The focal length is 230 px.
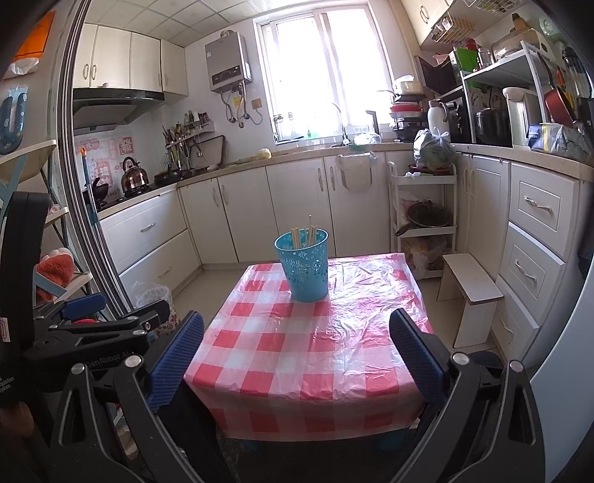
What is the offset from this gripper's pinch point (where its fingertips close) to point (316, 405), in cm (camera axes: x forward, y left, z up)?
(19.1, -3.1, -23.0)

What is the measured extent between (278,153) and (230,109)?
2.195 feet

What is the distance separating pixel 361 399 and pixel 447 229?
1078 millimetres

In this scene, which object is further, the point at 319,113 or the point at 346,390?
the point at 319,113

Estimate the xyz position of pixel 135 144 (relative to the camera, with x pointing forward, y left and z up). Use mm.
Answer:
(1576, 1517, 978)

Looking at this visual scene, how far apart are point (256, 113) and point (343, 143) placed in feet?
2.718

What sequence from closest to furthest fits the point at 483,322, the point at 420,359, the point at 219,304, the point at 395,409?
1. the point at 420,359
2. the point at 395,409
3. the point at 483,322
4. the point at 219,304

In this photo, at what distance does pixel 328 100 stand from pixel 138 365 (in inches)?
81.11

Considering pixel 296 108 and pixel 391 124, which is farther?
pixel 296 108

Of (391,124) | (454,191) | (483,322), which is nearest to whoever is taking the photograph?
(483,322)

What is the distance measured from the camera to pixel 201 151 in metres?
1.850

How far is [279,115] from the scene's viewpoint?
174.3 centimetres

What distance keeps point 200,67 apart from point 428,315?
270.8 cm

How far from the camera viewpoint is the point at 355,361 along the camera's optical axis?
37.7 cm

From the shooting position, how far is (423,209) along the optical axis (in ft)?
3.818

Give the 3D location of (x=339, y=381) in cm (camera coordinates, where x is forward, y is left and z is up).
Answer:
(34.3, -7.3, -22.8)

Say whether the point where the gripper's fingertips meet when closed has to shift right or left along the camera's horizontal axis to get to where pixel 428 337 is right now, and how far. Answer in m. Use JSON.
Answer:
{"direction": "right", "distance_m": 0.059}

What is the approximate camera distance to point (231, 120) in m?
1.763

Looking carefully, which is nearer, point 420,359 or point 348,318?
point 420,359

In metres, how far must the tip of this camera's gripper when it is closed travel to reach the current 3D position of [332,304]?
0.449

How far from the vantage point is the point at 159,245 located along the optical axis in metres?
1.380

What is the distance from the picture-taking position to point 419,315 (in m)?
0.438

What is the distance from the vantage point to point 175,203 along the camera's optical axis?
153.7 centimetres

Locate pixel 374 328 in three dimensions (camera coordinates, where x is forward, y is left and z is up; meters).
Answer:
(0.445, -0.164, -0.170)

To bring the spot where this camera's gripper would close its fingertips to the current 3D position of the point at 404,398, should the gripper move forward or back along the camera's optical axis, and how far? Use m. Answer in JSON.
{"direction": "forward", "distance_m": 0.163}

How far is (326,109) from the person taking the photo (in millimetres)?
1661

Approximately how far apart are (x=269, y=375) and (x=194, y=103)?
2.334m
